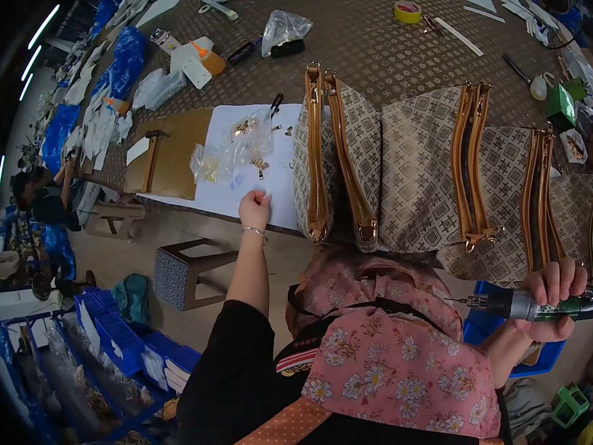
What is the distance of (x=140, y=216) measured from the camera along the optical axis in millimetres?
1721

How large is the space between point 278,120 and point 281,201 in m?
0.23

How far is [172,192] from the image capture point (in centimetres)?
68.3

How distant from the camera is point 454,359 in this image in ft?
0.52

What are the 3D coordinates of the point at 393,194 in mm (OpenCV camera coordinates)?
(190, -57, 418)

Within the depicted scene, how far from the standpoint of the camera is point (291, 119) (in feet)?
1.91

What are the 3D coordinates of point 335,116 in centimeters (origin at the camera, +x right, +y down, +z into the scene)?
(6.5, -18.6, 36.6)

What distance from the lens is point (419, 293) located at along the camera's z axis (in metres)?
0.32

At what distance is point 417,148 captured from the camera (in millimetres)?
404

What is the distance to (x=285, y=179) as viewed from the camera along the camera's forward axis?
57.4 cm

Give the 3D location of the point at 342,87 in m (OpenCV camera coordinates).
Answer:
(0.076, -0.241, 0.349)

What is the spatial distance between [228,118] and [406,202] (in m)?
0.55

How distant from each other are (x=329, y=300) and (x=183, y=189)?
56.2 cm

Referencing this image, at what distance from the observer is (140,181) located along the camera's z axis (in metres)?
0.71

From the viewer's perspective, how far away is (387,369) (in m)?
0.16

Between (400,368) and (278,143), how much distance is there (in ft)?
1.83
